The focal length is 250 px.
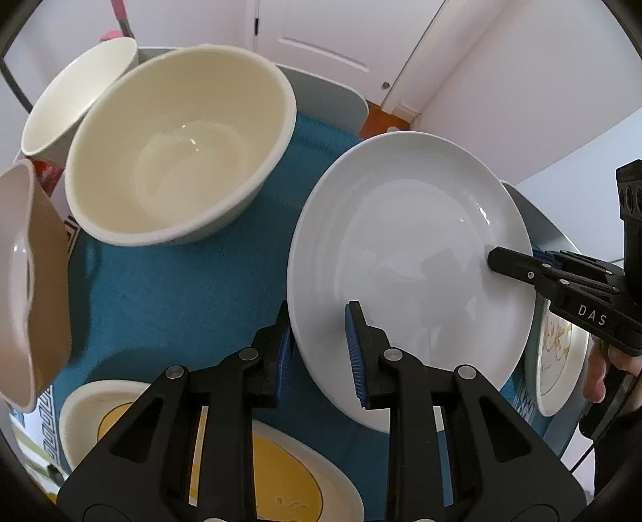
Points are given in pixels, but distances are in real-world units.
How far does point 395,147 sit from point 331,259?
68mm

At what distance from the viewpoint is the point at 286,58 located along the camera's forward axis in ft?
3.03

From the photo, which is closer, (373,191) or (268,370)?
(268,370)

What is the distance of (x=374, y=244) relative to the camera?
0.13 m

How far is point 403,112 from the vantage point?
977 mm

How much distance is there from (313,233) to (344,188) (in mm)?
28

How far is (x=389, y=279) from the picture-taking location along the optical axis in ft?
0.41

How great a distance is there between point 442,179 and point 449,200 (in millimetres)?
15

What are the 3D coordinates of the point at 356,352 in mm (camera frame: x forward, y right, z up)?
(80, 12, -31)

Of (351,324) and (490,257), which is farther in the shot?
(490,257)

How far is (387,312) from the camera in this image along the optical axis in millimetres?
123

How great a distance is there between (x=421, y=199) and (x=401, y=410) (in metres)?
0.12

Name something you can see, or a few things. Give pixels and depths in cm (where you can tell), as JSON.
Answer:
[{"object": "large white plate", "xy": [409, 249], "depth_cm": 13.1}, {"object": "cream bowl", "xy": [177, 149]}, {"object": "white bowl", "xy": [76, 92]}, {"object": "blue-clothed table", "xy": [181, 289]}, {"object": "pinkish square bowl", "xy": [28, 281]}, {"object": "yellow cartoon plate", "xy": [281, 482]}]

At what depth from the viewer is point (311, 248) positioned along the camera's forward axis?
10.6 cm

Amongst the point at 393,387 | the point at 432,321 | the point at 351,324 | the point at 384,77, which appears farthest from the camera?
the point at 384,77

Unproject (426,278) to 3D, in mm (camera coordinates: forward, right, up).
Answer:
(131, 60, -9)

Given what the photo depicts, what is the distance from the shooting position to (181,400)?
53 millimetres

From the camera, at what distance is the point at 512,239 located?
125 mm
